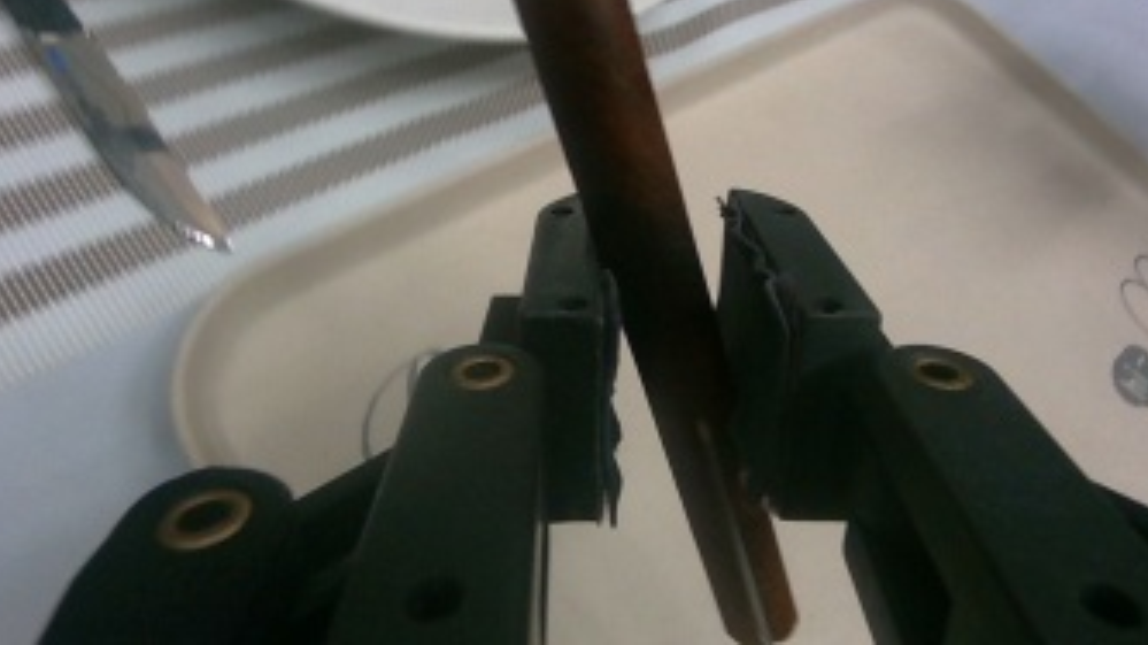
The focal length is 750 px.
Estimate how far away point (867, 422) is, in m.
0.07
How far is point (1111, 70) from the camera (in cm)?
41.2
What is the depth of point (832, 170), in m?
0.28
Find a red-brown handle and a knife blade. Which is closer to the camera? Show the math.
Red-brown handle: pixel (653, 270), depth ≈ 8.5 cm
Knife blade: pixel (105, 108), depth ≈ 19.4 cm
Depths: 8.5 < 19.4
Closer: red-brown handle
